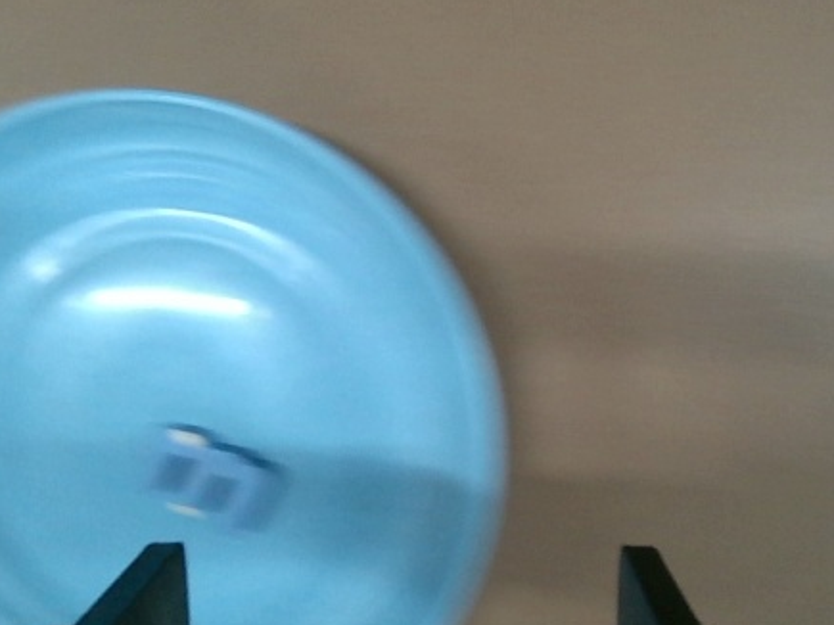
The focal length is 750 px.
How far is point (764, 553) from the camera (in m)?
0.236
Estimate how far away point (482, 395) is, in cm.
20.4
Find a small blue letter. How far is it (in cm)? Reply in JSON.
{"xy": [215, 476], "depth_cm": 22.2}
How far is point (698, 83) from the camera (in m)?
0.226
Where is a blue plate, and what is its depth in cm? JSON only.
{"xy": [58, 225], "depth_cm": 22.1}
